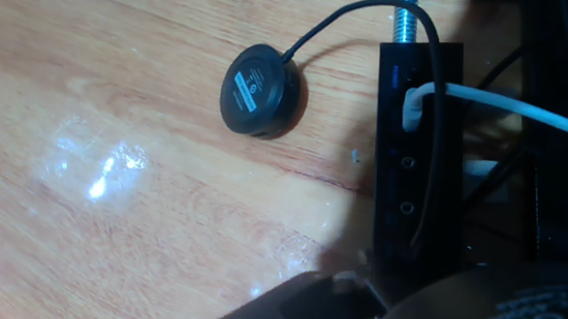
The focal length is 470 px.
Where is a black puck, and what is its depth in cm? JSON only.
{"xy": [259, 94], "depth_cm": 29.5}
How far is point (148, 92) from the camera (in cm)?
34.2
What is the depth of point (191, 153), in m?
0.328
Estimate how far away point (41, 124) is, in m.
0.347
